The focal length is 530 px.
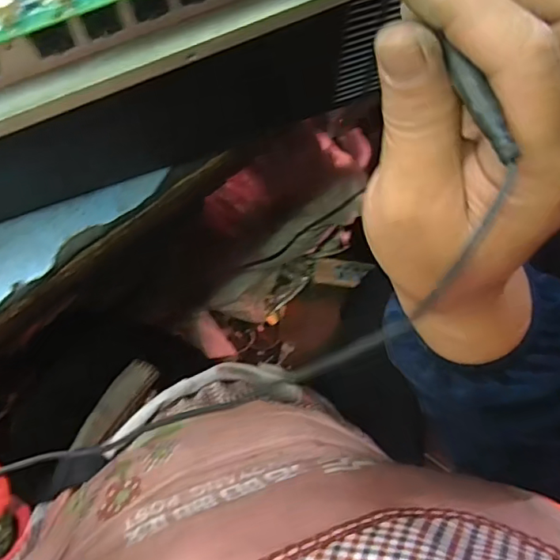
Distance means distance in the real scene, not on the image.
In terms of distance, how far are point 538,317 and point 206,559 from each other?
0.195 metres

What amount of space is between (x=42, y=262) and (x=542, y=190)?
363 millimetres

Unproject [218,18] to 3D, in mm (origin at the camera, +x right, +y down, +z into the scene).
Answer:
(-32, -139, 275)

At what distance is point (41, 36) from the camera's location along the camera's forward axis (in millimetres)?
247

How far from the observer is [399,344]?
0.305 metres

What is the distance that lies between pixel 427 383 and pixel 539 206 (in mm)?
137

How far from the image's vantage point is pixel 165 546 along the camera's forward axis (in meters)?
0.256

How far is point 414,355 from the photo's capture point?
11.55 inches

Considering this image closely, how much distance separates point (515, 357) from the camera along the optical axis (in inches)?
10.52

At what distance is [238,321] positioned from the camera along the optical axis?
4.068 feet

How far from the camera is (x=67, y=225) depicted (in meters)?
0.421

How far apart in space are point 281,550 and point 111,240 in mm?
288

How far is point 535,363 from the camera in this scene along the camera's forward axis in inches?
10.42

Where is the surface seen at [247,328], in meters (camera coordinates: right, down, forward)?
(-0.074, 0.108, 1.241)

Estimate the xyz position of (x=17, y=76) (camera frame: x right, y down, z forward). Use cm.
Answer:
(-12.9, -10.1, 25.6)

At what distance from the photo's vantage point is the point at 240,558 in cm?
23.4

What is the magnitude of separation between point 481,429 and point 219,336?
36.14 inches

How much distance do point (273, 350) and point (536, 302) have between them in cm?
98.9
